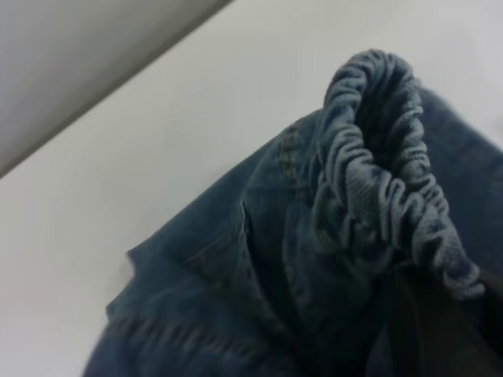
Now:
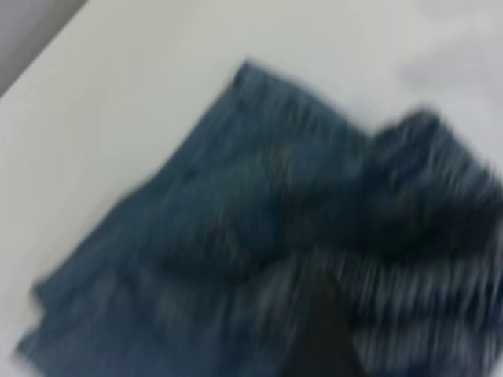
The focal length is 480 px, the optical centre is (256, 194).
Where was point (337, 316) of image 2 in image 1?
on the gripper
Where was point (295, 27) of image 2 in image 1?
[417, 64]
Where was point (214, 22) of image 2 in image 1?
[342, 48]
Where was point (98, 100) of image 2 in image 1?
[226, 101]
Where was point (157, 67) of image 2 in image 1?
[284, 80]
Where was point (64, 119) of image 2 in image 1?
[192, 112]
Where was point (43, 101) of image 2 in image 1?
[175, 93]
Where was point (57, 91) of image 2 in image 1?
[189, 86]
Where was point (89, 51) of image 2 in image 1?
[223, 55]
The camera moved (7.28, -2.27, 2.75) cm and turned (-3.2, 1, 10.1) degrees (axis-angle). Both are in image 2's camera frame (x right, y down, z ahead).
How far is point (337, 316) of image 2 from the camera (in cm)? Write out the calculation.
Same point in image 1: it moves with the camera, so can't triangulate
Depth: about 10.1 cm
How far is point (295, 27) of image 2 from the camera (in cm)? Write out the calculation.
Same point in image 1: (417, 64)
Lens distortion: small
Corrected for the turn = (417, 64) rotated by (3.2, -1, -10.1) degrees = (383, 10)
Disparity in x = 383 - 295 = 88 px
Pixels from centre = 383 - 256 = 127 px
Depth = (focal length * move right - pixels from centre * move ahead) / disparity = (480 * 7.28 - 127 * 2.75) / 88 = (3494.4 - 349.25) / 88 = 3145.15 / 88 = 35.7 cm
